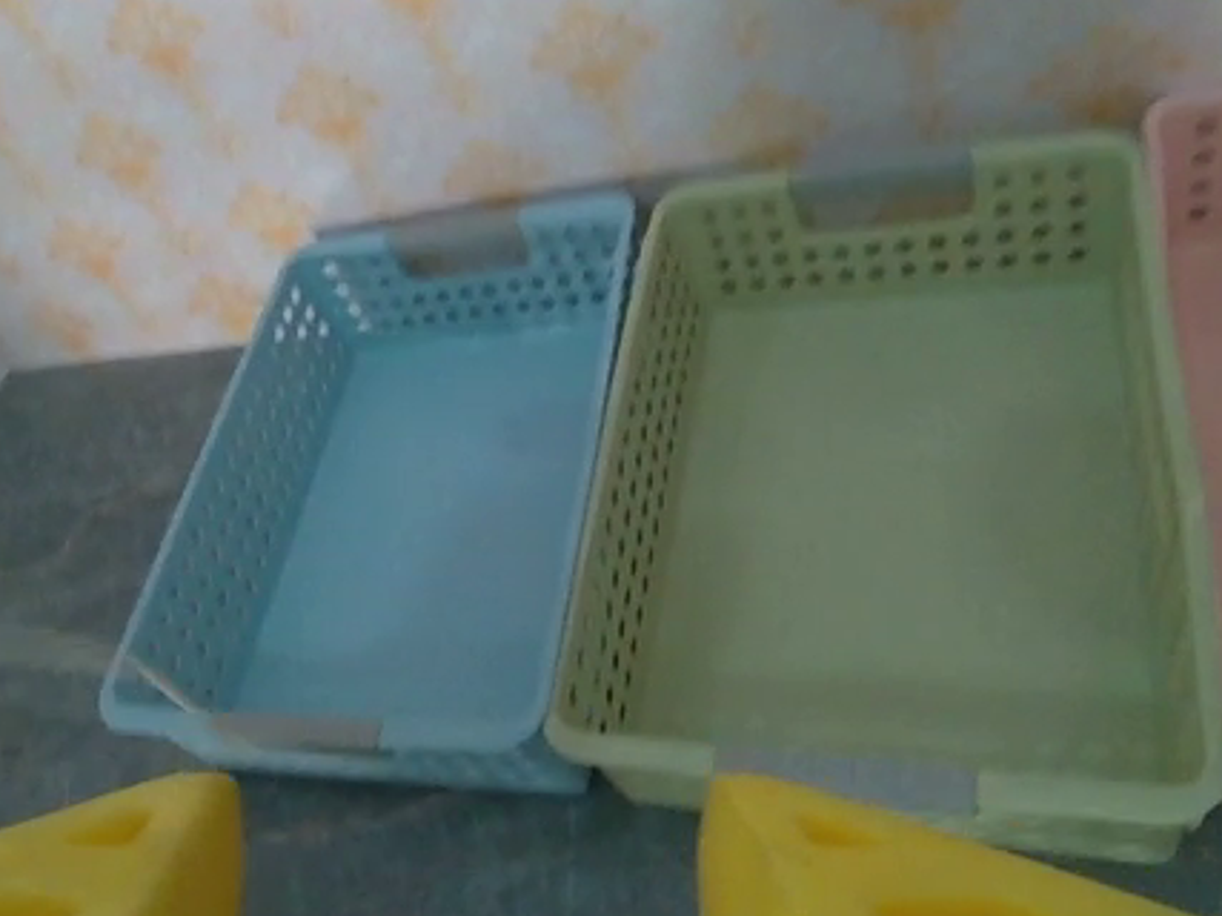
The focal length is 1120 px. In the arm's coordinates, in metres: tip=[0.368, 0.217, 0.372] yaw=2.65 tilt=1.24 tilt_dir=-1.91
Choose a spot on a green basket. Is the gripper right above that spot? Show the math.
Green basket: at (894, 559)
Spot straight below the gripper: below the image
Error right in the image ≈ 0.048 m
Error up in the image ≈ 0.238 m
Image right, in the arm's axes = (cos(yaw), sin(yaw)) = (cos(2.65), sin(2.65)) = (-0.882, 0.472)
Image up, in the arm's axes = (-sin(yaw), cos(yaw)) = (-0.472, -0.882)
Move = error right × image right + error up × image up = 0.048 × (-0.882, 0.472) + 0.238 × (-0.472, -0.882) = (-0.155, -0.187) m
Goal = tip + move = (0.368, 0.217) + (-0.155, -0.187) = (0.213, 0.030) m
Distance to move = √((-0.155)² + (-0.187)²) = 0.243 m
Lined up (within 0.02 m)? 0.243 ≥ 0.02, so no
